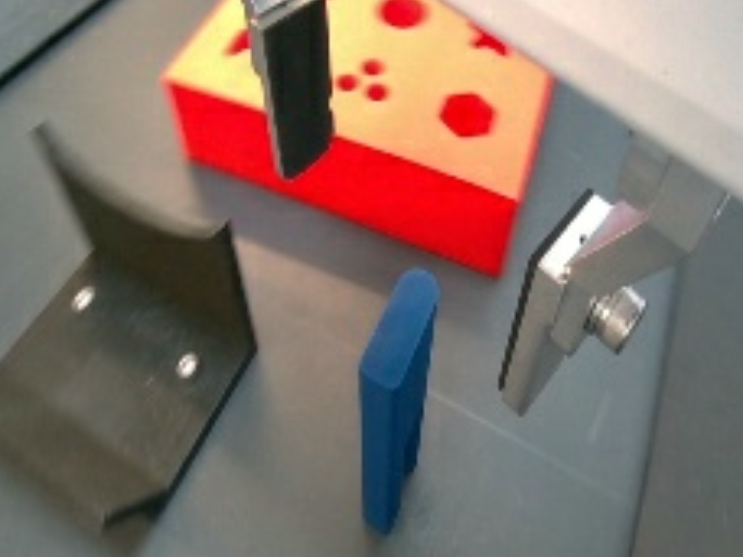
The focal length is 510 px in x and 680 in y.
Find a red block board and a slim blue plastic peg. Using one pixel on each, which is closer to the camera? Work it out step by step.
Red block board: pixel (376, 184), depth ≈ 30.7 cm
Slim blue plastic peg: pixel (395, 405), depth ≈ 17.0 cm
Depths: 17.0 < 30.7
Closer: slim blue plastic peg
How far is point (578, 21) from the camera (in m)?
0.067
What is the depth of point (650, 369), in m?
0.288
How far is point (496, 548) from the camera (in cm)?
24.3
